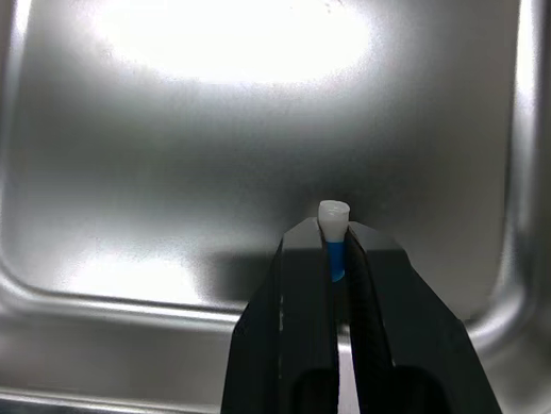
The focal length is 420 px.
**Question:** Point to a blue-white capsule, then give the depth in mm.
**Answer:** column 330, row 216, 100 mm

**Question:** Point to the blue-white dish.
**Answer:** This photo doesn't show any blue-white dish.

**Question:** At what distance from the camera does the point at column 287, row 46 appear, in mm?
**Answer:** 119 mm

